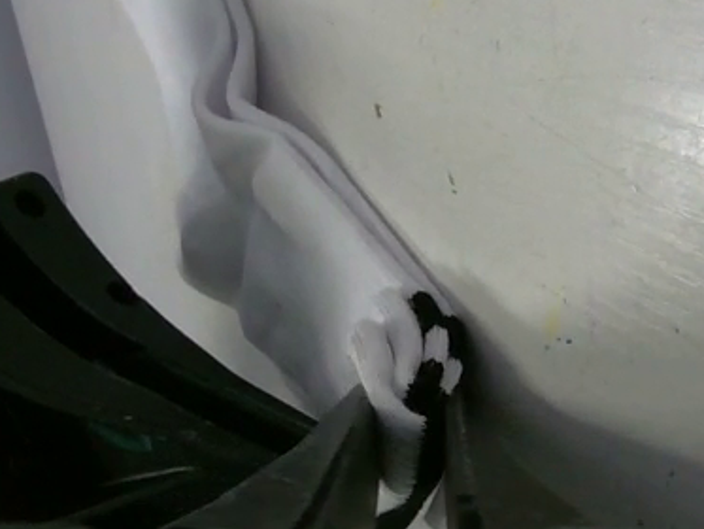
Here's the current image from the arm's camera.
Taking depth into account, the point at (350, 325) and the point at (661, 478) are 0.080 m apart.
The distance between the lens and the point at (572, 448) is 0.122 m.
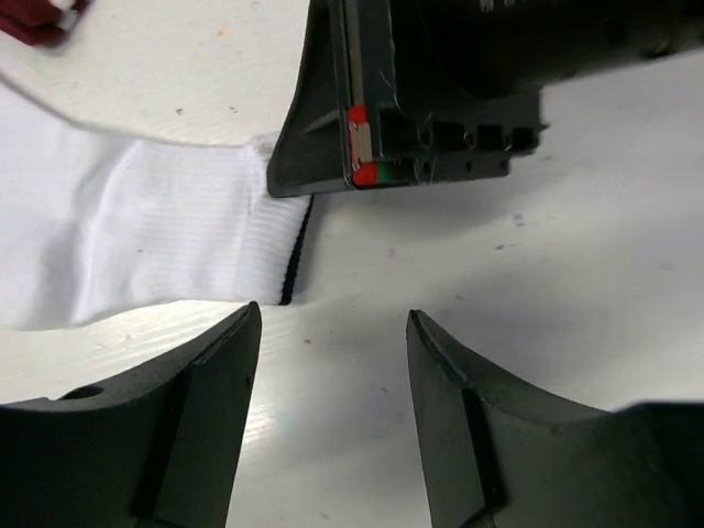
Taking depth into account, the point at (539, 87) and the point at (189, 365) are 0.109 m apart.
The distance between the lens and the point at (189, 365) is 0.092 m.
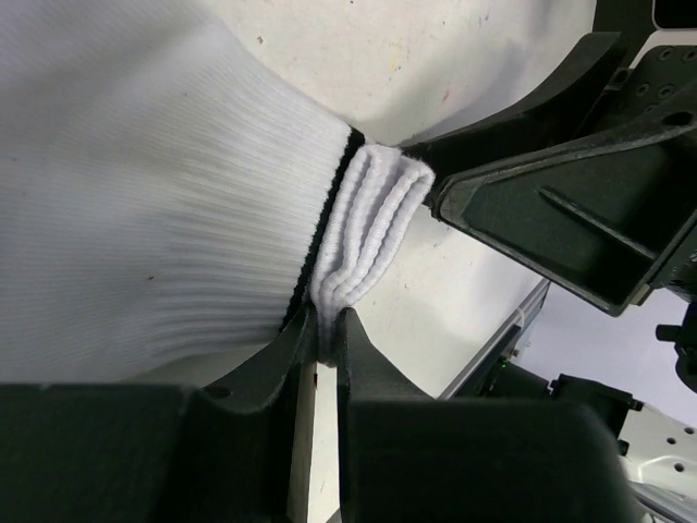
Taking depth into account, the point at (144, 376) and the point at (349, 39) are 0.110 m apart.
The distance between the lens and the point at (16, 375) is 0.082 m.
